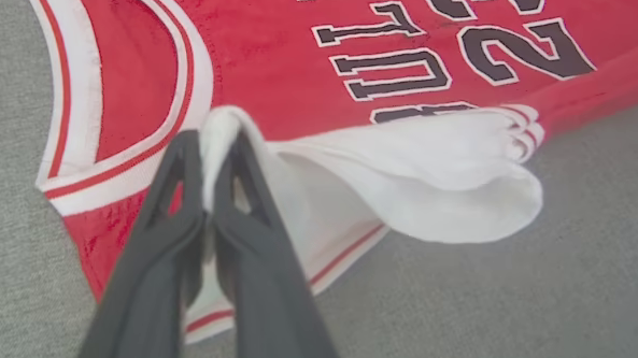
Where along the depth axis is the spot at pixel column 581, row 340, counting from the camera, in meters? Around 0.273 meters.
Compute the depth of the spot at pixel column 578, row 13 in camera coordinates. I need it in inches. 13.8 inches or so.
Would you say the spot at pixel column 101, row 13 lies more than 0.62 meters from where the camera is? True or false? False
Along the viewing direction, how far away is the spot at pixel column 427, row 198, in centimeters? The depth is 15.5 centimeters.
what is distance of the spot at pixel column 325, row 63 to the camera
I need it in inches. About 10.8 inches from the camera.
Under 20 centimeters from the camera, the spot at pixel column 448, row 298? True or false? False
